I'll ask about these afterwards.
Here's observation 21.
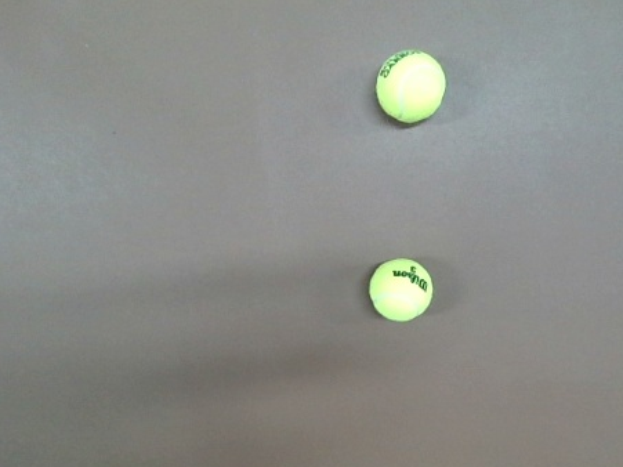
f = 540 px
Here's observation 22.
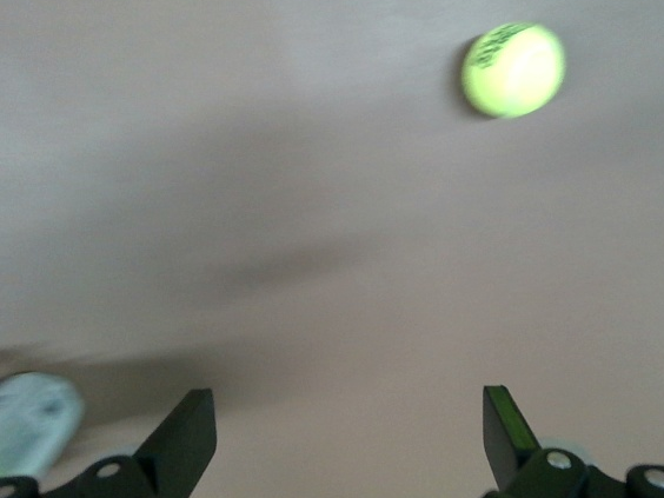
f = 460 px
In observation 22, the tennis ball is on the right.
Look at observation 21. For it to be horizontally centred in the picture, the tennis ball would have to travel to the left.
